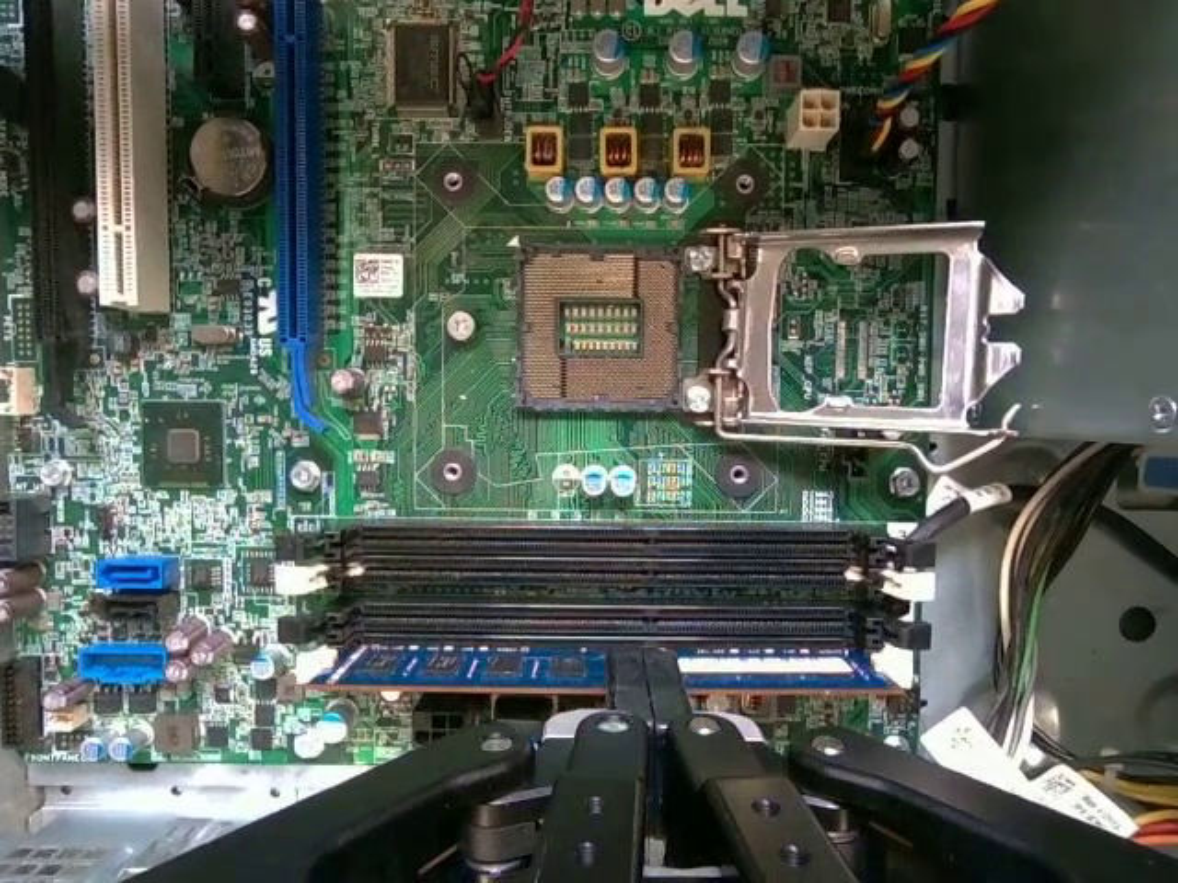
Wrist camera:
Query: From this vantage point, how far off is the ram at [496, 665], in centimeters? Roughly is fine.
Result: ~18 centimeters
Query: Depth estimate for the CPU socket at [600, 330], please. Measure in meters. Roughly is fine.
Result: ~0.19 meters
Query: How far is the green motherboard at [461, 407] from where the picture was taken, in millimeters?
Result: ~191 millimeters
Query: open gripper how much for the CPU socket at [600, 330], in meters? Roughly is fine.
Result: ~0.04 meters
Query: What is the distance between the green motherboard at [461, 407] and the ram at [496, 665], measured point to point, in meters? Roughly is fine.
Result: ~0.07 meters
